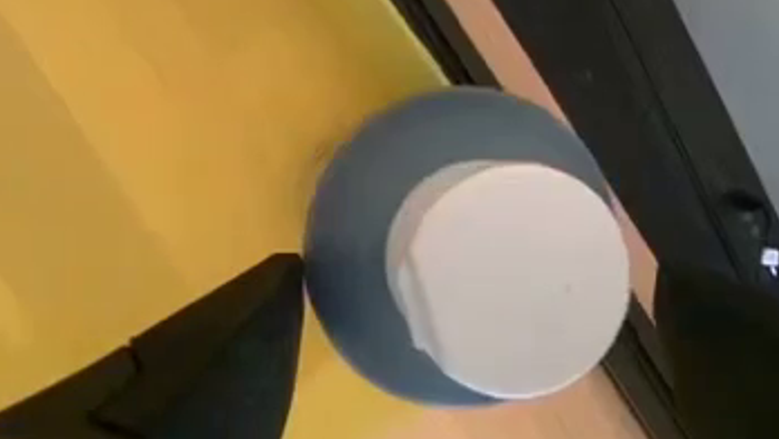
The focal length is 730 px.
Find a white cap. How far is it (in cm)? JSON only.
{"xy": [504, 236], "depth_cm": 8.4}
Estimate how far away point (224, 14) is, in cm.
23.7
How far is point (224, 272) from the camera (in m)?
0.239
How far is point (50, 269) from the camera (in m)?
0.233
